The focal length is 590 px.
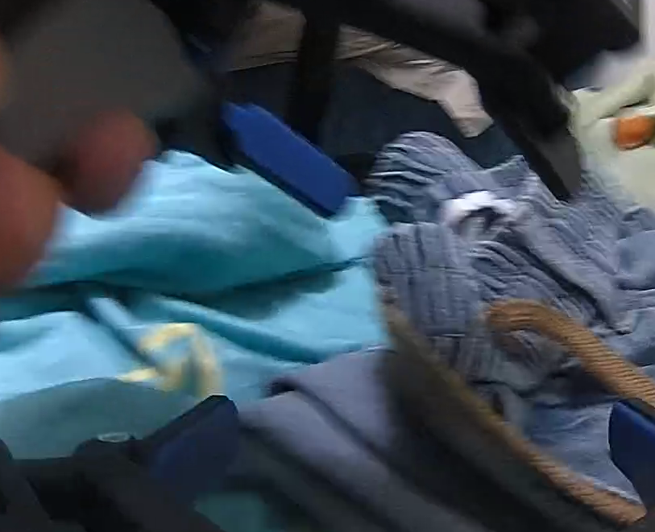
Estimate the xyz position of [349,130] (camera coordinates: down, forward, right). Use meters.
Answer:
(-0.241, 1.058, 0.036)

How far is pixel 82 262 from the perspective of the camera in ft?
0.880

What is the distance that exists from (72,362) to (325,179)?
143 mm

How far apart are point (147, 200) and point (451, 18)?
0.646 feet

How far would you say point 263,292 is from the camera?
334 mm

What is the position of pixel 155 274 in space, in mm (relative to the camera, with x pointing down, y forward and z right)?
(4, 286, -84)

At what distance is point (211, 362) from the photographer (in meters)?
0.264

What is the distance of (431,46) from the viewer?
0.408 feet

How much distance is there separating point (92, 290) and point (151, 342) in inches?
1.87

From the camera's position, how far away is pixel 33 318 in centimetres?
26.0

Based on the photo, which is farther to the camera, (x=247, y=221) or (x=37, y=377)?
(x=247, y=221)

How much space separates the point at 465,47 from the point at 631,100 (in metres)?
0.589

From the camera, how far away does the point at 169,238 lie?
276 mm

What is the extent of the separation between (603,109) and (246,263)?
476 millimetres

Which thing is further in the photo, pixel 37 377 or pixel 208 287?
pixel 208 287

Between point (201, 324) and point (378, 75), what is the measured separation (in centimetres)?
76.5

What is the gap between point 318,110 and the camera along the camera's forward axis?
82.6 centimetres

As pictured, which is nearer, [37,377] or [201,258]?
[37,377]

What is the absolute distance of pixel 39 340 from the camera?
0.838 feet

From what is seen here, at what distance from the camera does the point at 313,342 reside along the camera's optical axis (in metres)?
0.289

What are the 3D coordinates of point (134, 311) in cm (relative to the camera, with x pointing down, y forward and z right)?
(2.2, 28.6, -9.5)
